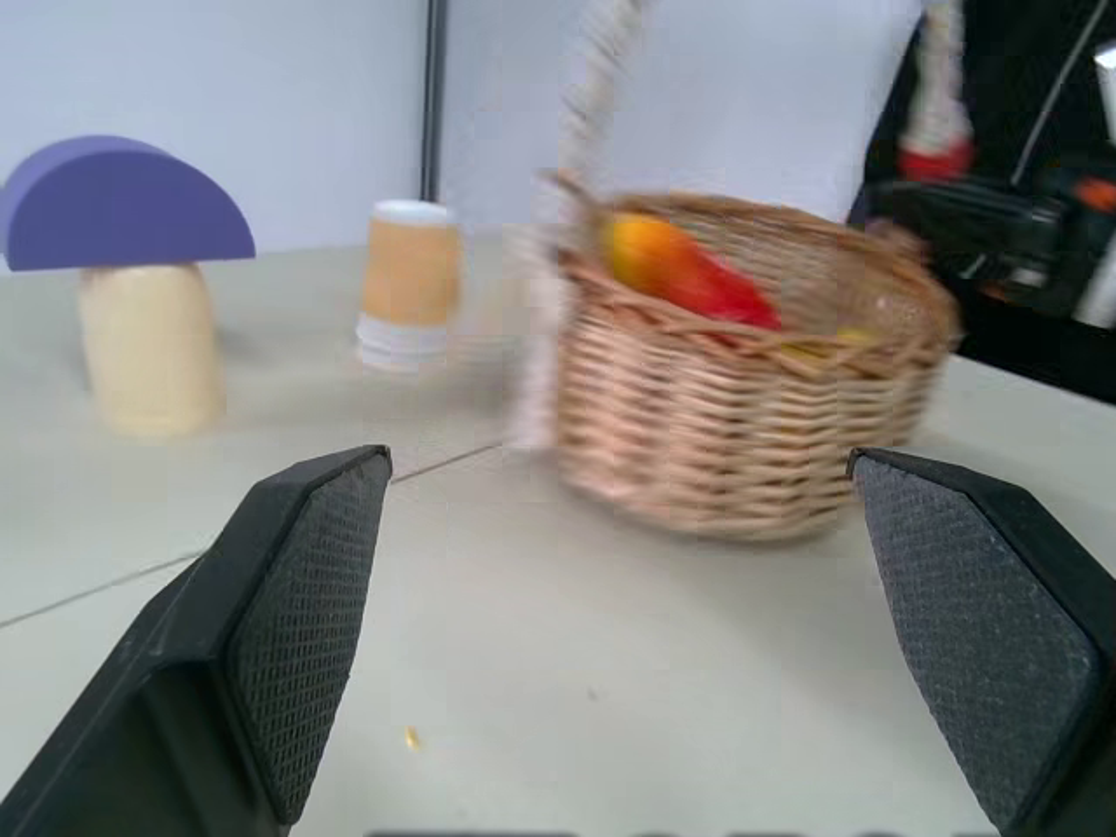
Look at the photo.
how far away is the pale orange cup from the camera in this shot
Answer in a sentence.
In this image, the depth of the pale orange cup is roughly 42.1 centimeters.

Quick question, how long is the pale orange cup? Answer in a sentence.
Physically, the pale orange cup is about 10.4 centimeters in length.

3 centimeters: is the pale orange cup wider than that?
yes

